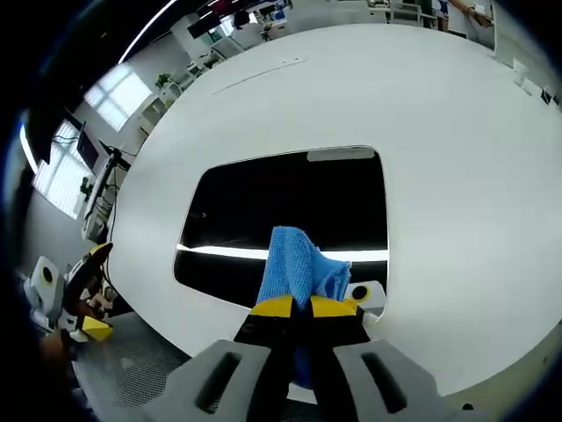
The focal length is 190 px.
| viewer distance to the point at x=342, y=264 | 4.6 in. |
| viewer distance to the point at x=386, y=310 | 4.3 in. |
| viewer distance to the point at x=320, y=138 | 7.9 in. |
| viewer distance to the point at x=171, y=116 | 21.8 in. |
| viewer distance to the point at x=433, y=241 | 4.6 in. |
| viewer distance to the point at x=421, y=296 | 4.1 in. |
